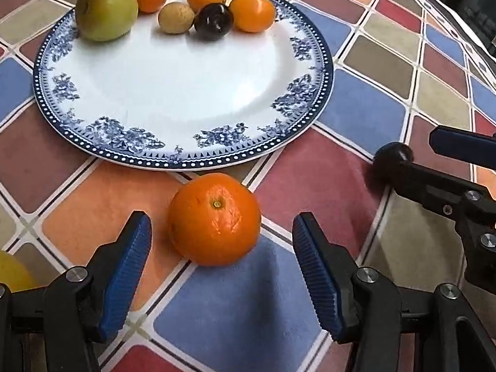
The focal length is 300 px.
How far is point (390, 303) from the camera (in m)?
0.061
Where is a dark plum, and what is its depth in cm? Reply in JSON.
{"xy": [211, 20], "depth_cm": 20.2}
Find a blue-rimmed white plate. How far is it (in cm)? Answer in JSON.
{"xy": [302, 41], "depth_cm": 21.6}
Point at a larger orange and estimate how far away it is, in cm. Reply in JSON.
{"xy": [214, 226], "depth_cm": 10.9}
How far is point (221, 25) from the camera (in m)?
0.205
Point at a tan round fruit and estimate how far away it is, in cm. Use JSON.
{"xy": [173, 18], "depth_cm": 20.4}
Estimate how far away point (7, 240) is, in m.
0.120
